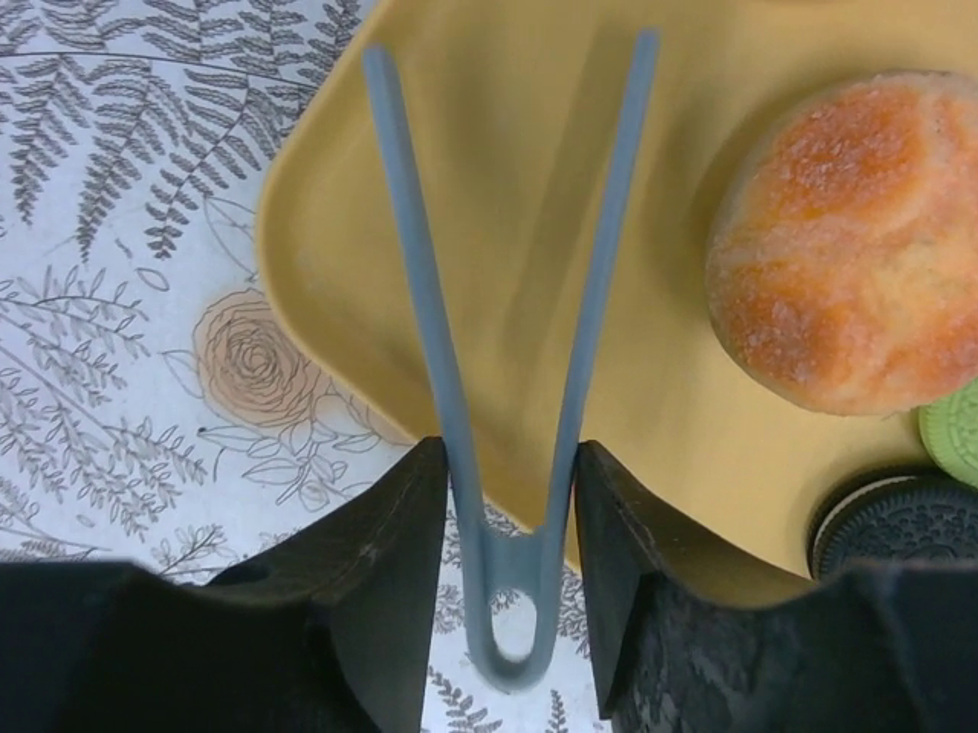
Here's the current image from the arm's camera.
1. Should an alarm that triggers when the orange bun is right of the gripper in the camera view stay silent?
no
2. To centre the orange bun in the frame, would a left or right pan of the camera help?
right
